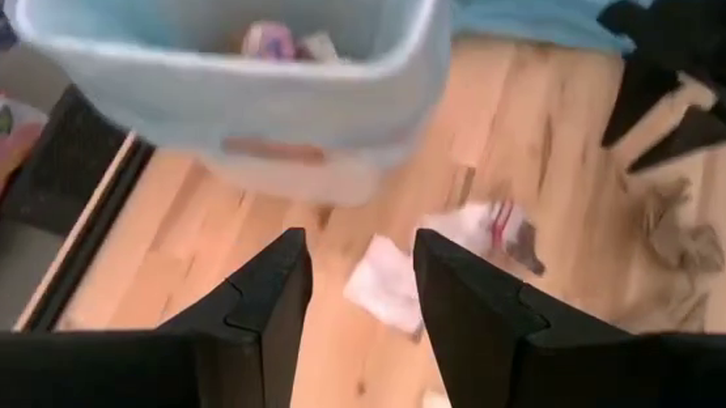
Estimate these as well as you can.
The distance between the lens and the white tissue located at (x=383, y=284) is 43.1 centimeters.
Taken left-right from the claw, the white tissue located at (x=383, y=284) is located 4.6 centimeters to the right.
